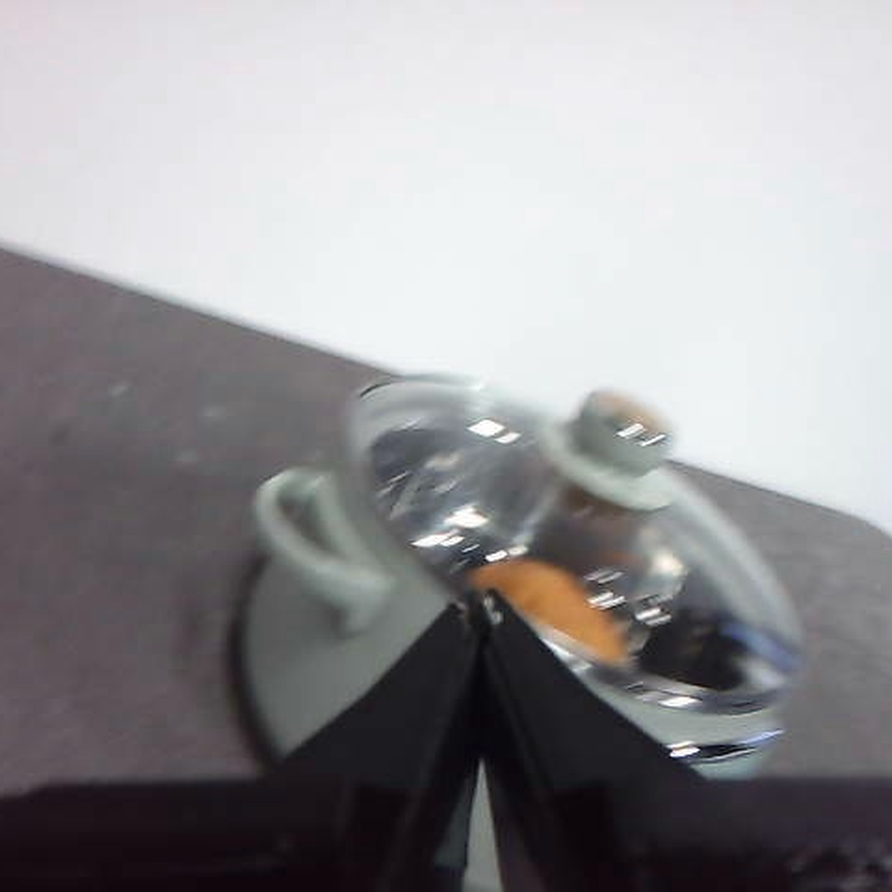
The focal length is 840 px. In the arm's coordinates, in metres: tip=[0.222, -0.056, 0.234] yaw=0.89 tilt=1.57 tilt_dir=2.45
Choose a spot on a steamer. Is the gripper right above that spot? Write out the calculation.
Steamer: pixel (430, 560)
Spot straight below the gripper: below the image
Error right in the image ≈ 0.016 m
Error up in the image ≈ 0.161 m
Image right, in the arm's axes = (cos(yaw), sin(yaw)) = (cos(0.89), sin(0.89)) = (0.629, 0.777)
Image up, in the arm's axes = (-sin(yaw), cos(yaw)) = (-0.777, 0.629)
Move = error right × image right + error up × image up = 0.016 × (0.629, 0.777) + 0.161 × (-0.777, 0.629) = (-0.115, 0.114) m
Target = tip + move = (0.222, -0.056) + (-0.115, 0.114) = (0.107, 0.058) m
Distance to move = √((-0.115)² + 0.114²) = 0.162 m
Lined up (within 0.02 m)? 0.162 ≥ 0.02, so no
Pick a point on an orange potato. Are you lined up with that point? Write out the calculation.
Orange potato: pixel (552, 597)
Spot straight below the gripper: below the image
Error right in the image ≈ 0.087 m
Error up in the image ≈ 0.225 m
Image right, in the arm's axes = (cos(yaw), sin(yaw)) = (cos(0.89), sin(0.89)) = (0.629, 0.777)
Image up, in the arm's axes = (-sin(yaw), cos(yaw)) = (-0.777, 0.629)
Move = error right × image right + error up × image up = 0.087 × (0.629, 0.777) + 0.225 × (-0.777, 0.629) = (-0.120, 0.209) m
Target = tip + move = (0.222, -0.056) + (-0.120, 0.209) = (0.102, 0.153) m
Distance to move = √((-0.120)² + 0.209²) = 0.241 m
Lined up (within 0.02 m)? 0.241 ≥ 0.02, so no
